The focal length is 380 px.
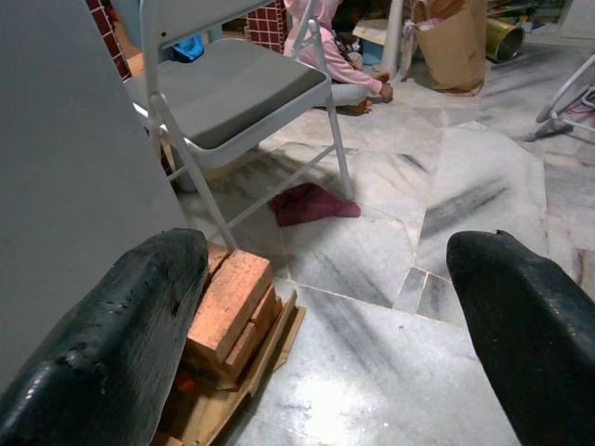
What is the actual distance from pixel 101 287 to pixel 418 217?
1036 mm

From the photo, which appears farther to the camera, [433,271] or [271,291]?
[433,271]

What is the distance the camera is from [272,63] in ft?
2.842

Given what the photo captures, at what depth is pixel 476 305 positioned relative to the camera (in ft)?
0.282

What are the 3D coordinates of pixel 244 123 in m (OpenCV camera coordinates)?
(-0.106, -0.186, 0.725)

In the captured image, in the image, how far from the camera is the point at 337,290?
901 mm

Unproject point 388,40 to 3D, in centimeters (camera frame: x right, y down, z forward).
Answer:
(34.6, -69.3, 144.5)

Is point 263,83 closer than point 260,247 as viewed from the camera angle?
Yes

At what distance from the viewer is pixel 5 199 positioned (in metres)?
0.335

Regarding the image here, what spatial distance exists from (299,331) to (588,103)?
1.297m

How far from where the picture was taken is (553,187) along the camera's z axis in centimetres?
107.6

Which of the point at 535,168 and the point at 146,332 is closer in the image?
the point at 146,332

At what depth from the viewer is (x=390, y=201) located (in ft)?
3.541

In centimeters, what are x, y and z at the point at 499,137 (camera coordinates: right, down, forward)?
(66.6, -26.9, 123.6)

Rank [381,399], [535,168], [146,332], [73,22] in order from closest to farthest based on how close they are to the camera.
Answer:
[146,332] < [73,22] < [381,399] < [535,168]

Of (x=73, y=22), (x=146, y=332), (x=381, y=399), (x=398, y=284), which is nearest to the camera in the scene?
(x=146, y=332)

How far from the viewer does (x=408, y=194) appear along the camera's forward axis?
109.4cm

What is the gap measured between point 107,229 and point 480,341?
45.8cm

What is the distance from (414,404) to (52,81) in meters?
0.772

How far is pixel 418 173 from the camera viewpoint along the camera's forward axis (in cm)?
115.1

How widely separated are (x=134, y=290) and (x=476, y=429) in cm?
81.5

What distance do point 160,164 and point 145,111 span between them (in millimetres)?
256

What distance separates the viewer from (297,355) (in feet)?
2.643
